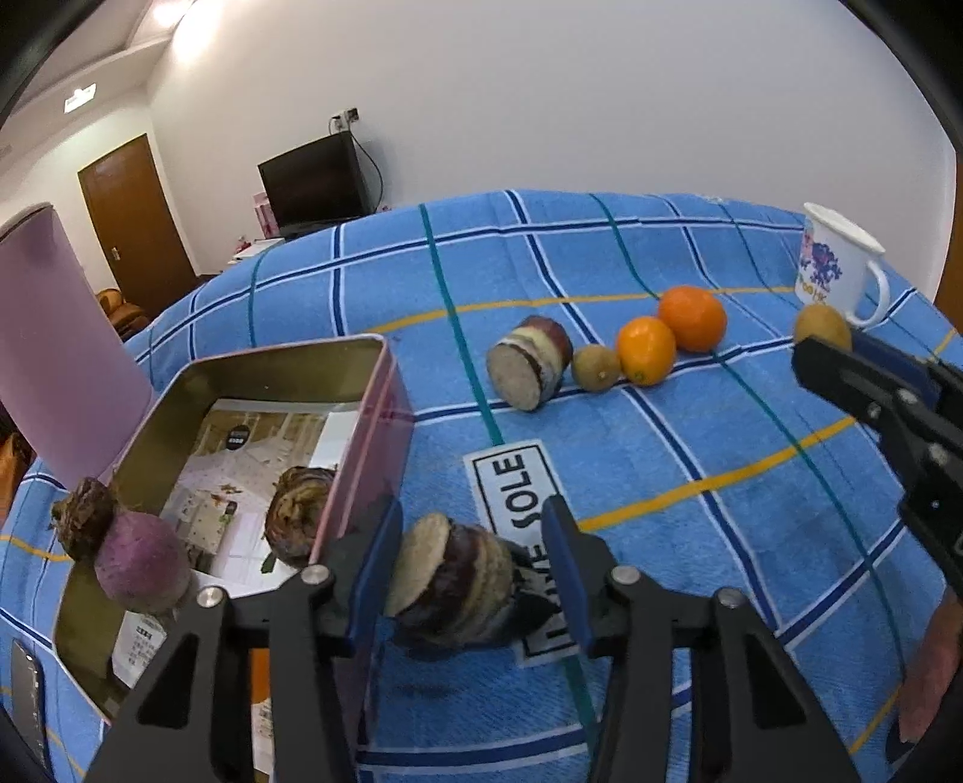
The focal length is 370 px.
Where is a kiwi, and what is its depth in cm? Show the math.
Location: (596, 368)
Opposite edges: (596, 344), (596, 391)
Size in the image = 391 - 344 = 47 px
True size ≈ 2.4 cm
Distance = focal length * true size / size in the image = 370 * 2.4 / 47 = 18.9 cm
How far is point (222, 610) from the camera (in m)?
0.06
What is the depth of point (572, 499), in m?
0.14
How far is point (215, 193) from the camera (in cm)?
201.2
